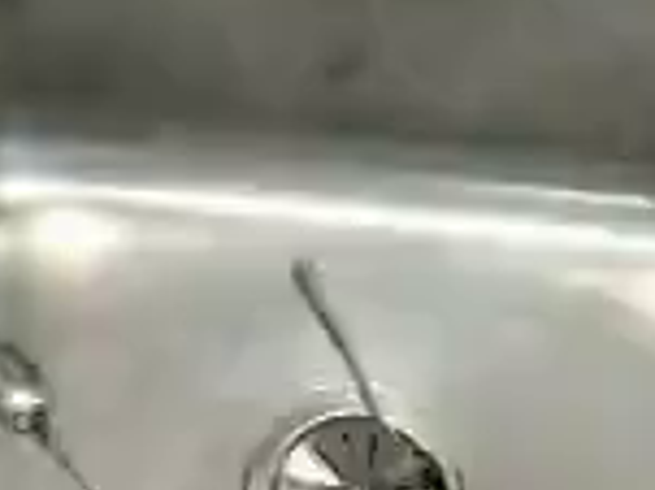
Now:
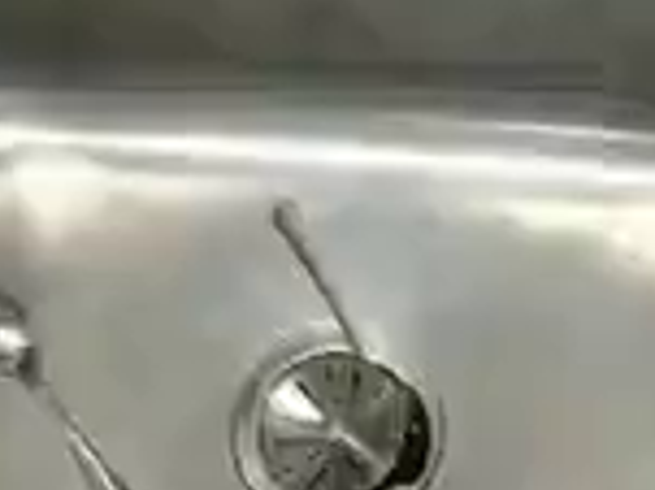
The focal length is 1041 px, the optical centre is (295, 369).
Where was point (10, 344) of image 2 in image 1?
[23, 403]
